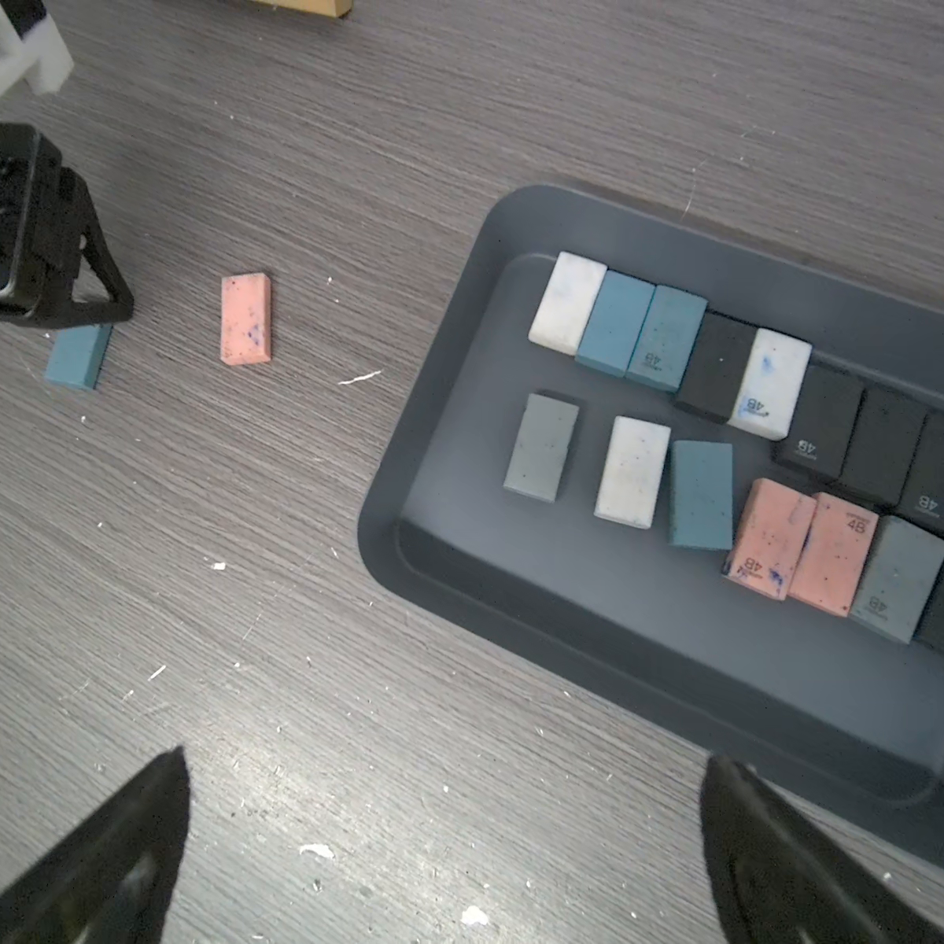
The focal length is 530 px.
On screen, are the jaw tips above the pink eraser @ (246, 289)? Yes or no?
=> No.
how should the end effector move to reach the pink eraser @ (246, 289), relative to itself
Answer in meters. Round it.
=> 0.12 left, 0.04 up and 0.24 forward
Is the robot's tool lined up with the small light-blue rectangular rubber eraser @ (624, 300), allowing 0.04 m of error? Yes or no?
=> No.
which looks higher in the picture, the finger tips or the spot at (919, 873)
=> The finger tips.
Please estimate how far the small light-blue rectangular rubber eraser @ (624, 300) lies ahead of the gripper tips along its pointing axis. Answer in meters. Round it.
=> 0.20
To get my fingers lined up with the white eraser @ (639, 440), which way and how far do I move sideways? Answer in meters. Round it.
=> 0.08 right
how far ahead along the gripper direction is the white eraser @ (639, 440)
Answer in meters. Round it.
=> 0.16
